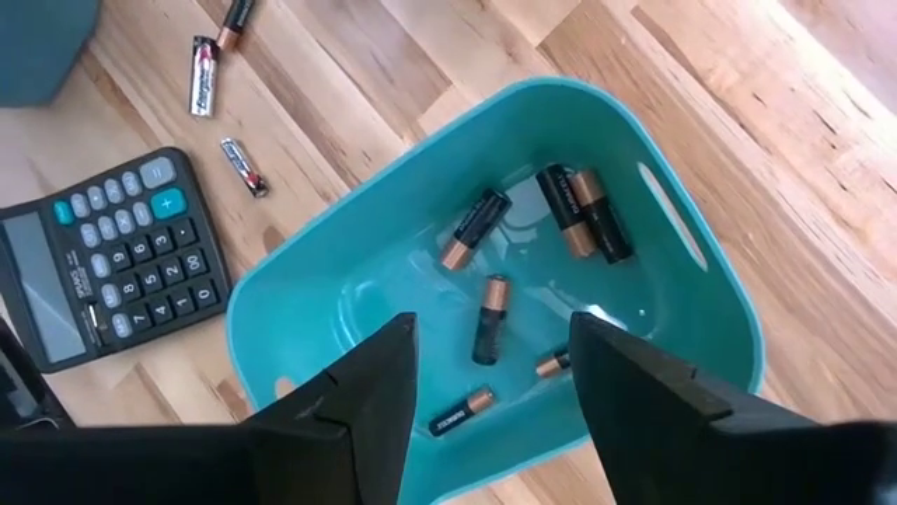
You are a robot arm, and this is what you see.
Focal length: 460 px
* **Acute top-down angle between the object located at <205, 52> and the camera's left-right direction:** 81 degrees
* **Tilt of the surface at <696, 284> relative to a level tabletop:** 82 degrees
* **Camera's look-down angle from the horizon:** 72 degrees
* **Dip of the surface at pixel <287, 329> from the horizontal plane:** 81 degrees
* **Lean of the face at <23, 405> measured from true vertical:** 48 degrees
